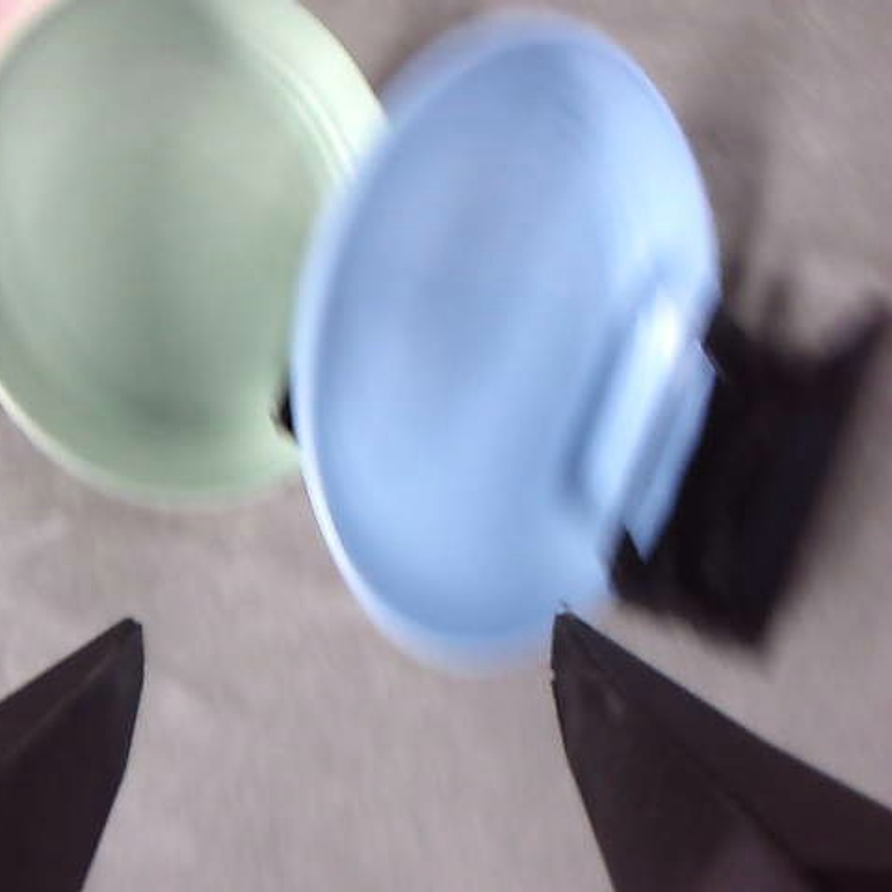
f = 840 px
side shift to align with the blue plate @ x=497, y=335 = 5.6 cm to the right
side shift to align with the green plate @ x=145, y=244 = 7.8 cm to the left
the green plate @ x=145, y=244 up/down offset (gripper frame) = 2.6 cm up
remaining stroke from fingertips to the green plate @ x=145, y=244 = 23.1 cm
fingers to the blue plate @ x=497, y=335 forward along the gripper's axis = 19.8 cm
